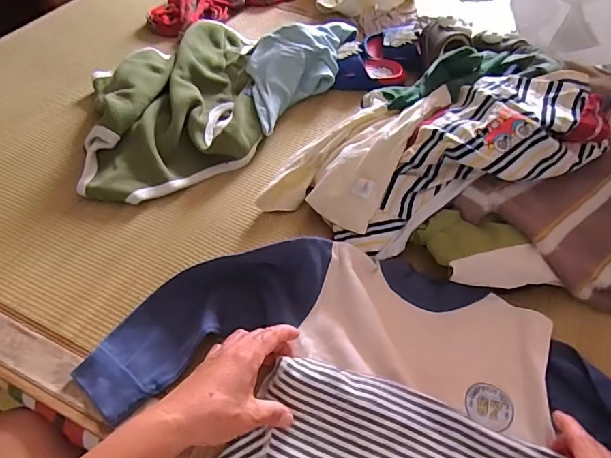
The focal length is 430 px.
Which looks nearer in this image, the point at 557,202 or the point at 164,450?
the point at 164,450

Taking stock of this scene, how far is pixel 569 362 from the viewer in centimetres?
47.1

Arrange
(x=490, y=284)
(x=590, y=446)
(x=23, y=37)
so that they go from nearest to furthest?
(x=590, y=446)
(x=490, y=284)
(x=23, y=37)

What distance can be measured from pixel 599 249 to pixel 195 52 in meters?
0.673

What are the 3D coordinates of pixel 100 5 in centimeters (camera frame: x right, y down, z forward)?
(-45.7, -49.8, 96.8)

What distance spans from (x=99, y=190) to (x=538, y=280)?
574 millimetres

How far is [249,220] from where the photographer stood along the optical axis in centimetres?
59.5

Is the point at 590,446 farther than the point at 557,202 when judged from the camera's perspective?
No

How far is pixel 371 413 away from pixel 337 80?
56.2cm

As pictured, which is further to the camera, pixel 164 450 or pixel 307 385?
pixel 307 385

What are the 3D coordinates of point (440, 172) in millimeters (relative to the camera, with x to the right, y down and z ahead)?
(171, -72, 549)

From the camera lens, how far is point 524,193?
0.541 metres

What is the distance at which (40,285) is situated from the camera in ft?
1.697

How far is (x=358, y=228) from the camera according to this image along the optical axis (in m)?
0.555

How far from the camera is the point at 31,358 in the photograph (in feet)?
1.505

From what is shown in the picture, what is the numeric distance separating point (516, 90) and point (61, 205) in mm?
627

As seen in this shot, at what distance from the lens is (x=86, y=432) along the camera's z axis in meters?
0.427

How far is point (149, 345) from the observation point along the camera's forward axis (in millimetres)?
477

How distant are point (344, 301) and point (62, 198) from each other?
16.31 inches

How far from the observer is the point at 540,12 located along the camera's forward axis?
717mm

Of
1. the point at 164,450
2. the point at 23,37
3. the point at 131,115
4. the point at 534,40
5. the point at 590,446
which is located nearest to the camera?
the point at 164,450

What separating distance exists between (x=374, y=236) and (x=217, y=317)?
217mm

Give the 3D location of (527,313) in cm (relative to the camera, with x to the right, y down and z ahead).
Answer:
(25.5, 9.7, 50.0)
